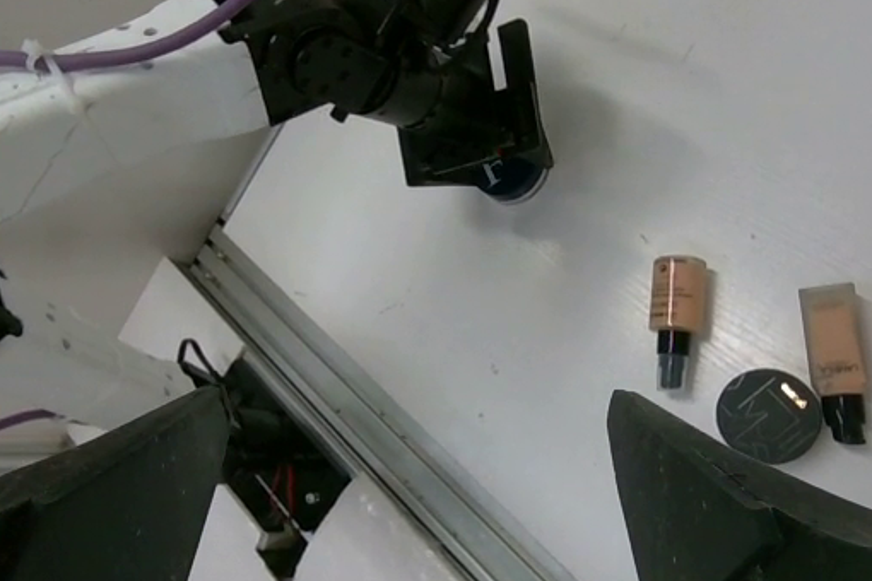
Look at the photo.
The width across the bottle @ <677, 293> works out to 4cm.
The object referred to as the bottle @ <677, 293> is roughly 9cm long.
